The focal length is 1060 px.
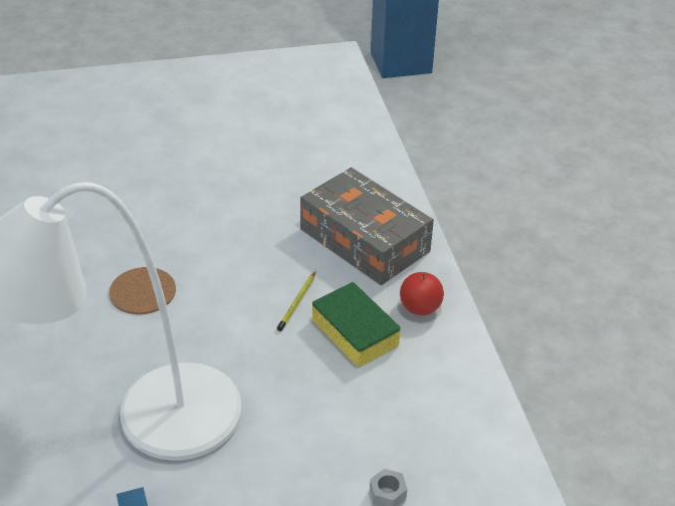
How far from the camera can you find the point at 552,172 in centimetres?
292.5

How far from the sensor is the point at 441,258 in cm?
153.0

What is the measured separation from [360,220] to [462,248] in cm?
122.6

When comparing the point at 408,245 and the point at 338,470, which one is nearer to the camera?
the point at 338,470

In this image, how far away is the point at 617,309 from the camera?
99.65 inches

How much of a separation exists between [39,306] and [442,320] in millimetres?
582

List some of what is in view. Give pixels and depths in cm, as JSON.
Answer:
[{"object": "box", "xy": [366, 225], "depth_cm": 148.5}, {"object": "coaster", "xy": [140, 291], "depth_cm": 146.3}, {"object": "sponge", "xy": [356, 323], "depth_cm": 138.2}, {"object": "pencil", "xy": [295, 302], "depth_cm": 144.7}]

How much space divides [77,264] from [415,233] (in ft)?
1.77

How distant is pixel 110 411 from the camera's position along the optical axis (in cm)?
131.4

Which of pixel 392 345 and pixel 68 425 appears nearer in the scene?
pixel 68 425

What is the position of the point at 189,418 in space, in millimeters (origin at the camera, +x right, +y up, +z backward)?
(-178, -199, -1285)

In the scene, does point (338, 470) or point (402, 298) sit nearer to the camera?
point (338, 470)

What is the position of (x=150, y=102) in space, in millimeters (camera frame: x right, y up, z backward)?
(-316, 253, -1804)

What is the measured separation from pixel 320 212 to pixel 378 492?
0.45 m

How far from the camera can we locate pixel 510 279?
2602mm

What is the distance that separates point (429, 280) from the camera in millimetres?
1417

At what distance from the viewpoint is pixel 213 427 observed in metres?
1.27

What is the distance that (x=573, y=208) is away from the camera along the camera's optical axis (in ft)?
9.22
